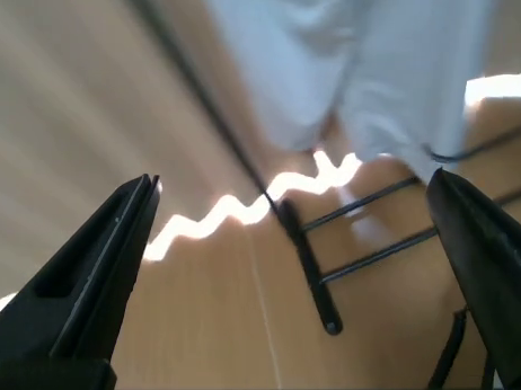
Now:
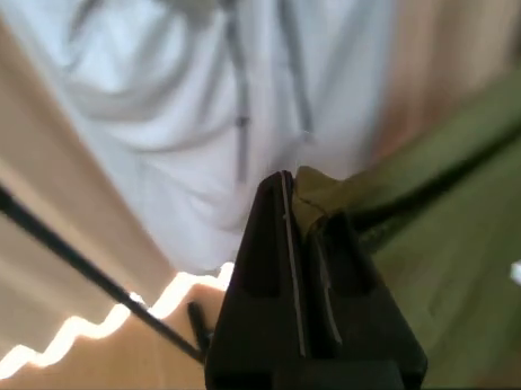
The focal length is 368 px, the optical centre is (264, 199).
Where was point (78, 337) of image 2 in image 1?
[178, 237]
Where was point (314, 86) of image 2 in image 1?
out of view
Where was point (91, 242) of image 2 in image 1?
[190, 117]
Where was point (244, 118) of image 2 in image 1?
out of view
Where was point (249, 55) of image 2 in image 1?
out of view
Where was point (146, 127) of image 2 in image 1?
out of view
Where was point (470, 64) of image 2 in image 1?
out of view
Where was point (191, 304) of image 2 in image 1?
[285, 204]
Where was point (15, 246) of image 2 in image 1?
[124, 113]
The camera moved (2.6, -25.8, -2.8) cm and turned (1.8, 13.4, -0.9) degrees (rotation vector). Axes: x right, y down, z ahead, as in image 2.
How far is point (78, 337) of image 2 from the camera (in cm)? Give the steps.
Same point in image 1: (178, 237)
Lens distortion: small
With the camera's turn undone = (178, 237) rotated by (-1.8, -13.4, 0.9) degrees = (79, 250)
Disparity in y = 250 − 337 = -87 px
Pixels from centre = 250 − 199 = 51 px
Depth = (focal length × move down − pixels from centre × move ahead) ÷ disparity = (368 × (-25.8) − 51 × (-2.8)) ÷ (-87) = (-9494.4 − (-142.8)) ÷ (-87) = -9351.6 ÷ (-87) = 107.5 cm
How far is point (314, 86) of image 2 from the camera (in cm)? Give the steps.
Same point in image 1: out of view, so can't triangulate
Estimated depth ≈ 29.5 cm
